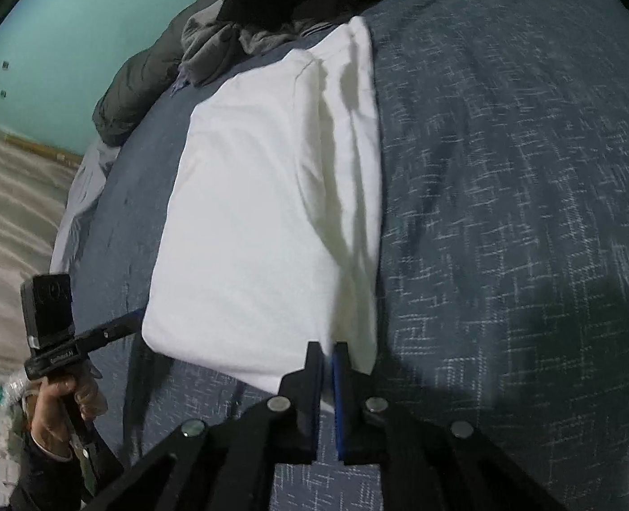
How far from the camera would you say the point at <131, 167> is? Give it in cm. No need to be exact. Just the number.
70
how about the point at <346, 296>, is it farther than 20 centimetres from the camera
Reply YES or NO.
NO.
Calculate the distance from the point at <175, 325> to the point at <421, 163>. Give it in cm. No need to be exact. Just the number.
22
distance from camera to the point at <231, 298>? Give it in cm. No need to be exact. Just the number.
18
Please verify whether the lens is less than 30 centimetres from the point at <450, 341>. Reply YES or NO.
YES.
